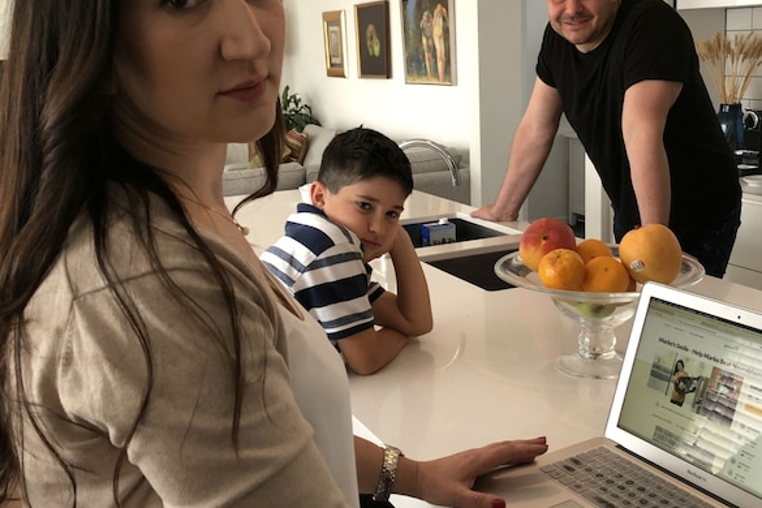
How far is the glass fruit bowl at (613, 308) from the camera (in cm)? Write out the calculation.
Edges: (494, 268), (705, 274)
Physical span ~ 35.1 cm
Span in the image = sqrt((705 - 494)**2 + (274 - 268)**2) = 211 px
Focal length ~ 820 px
Depth = focal length * physical span / span in the image = 820 * 35.1 / 211 = 136.4 cm
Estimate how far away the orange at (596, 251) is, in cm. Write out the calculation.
Edges: (578, 253), (608, 245)
Physical span ~ 5.2 cm
Span in the image = sqrt((608 - 578)**2 + (253 - 245)**2) = 31 px
Depth = focal length * physical span / span in the image = 820 * 5.2 / 31 = 137.5 cm
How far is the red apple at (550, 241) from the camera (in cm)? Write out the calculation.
Edges: (520, 257), (571, 229)
Physical span ~ 9.9 cm
Span in the image = sqrt((571 - 520)**2 + (257 - 229)**2) = 58 px
Depth = focal length * physical span / span in the image = 820 * 9.9 / 58 = 140.0 cm
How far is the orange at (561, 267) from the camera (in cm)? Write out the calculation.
Edges: (537, 270), (586, 270)
Physical span ~ 7.6 cm
Span in the image = 586 - 537 = 49 px
Depth = focal length * physical span / span in the image = 820 * 7.6 / 49 = 127.2 cm
